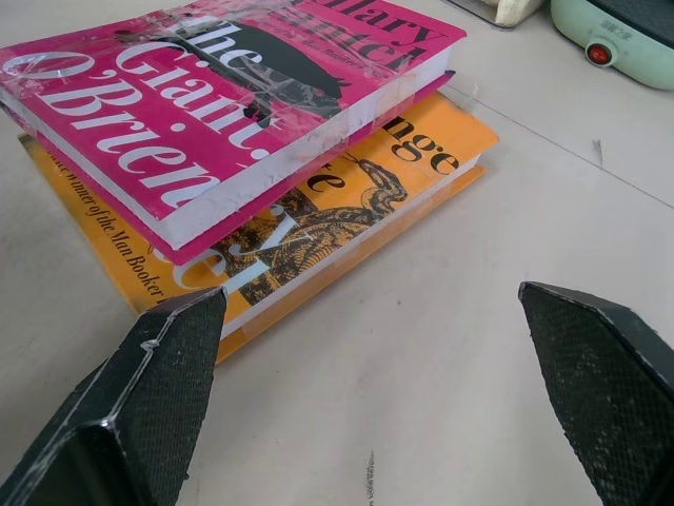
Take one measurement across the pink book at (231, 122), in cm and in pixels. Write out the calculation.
Actual span ≈ 23.2 cm
Edges: (63, 163), (446, 70)
Span in pixels = √((446 - 63)² + (163 - 70)²) = 394 px
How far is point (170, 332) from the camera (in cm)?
7.3
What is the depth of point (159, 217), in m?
0.156
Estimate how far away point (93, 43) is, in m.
0.230
